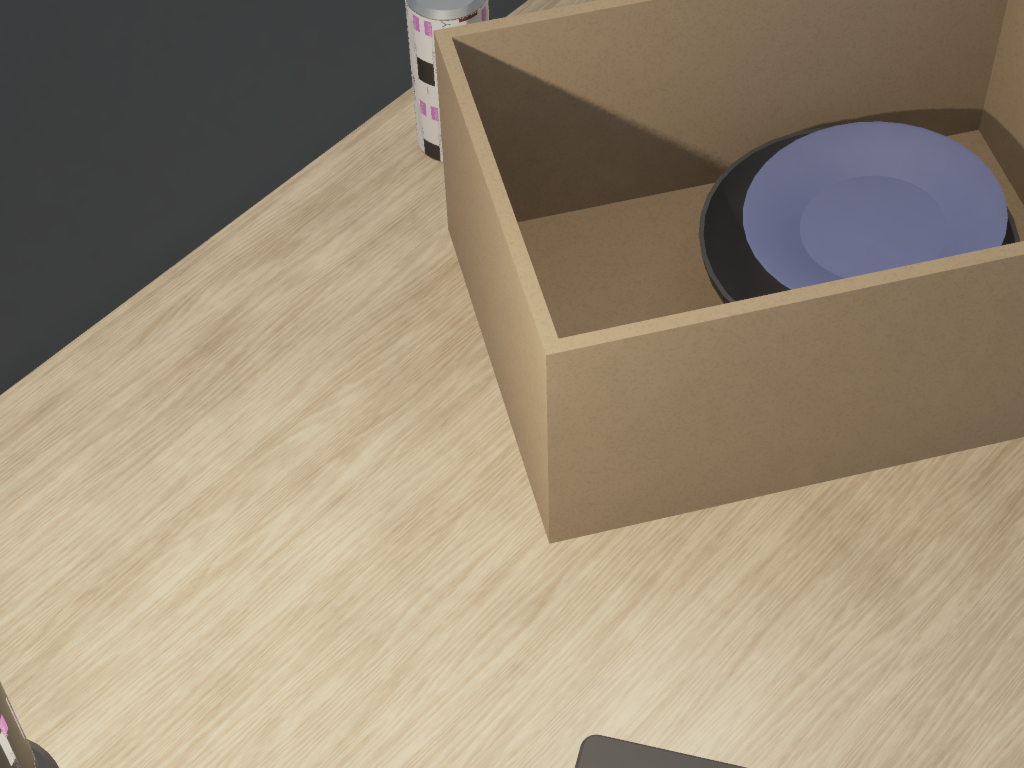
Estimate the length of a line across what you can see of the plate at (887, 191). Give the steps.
Real span ~ 15.8 cm
Opposite edges: (743, 222), (990, 170)
Apparent span = sqrt((990 - 743)**2 + (222 - 170)**2) = 252 px
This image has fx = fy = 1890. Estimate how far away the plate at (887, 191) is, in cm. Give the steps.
Depth = focal length * real span / apparent span = 1890 * 15.8 / 252 = 118.5 cm
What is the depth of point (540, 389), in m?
1.004
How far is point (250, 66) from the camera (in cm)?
242.2
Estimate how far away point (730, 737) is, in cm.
101.2
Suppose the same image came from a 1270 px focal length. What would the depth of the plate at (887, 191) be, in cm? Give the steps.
Depth = focal length * real span / apparent span = 1270 * 15.8 / 252 = 79.6 cm
